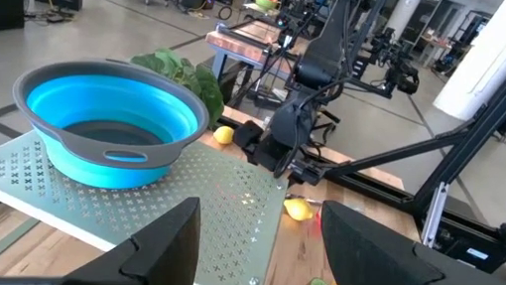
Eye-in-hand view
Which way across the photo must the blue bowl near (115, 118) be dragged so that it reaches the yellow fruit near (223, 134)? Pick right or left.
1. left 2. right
2
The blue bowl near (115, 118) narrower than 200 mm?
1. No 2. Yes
2
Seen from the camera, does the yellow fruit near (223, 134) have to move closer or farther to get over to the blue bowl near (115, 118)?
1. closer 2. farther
1
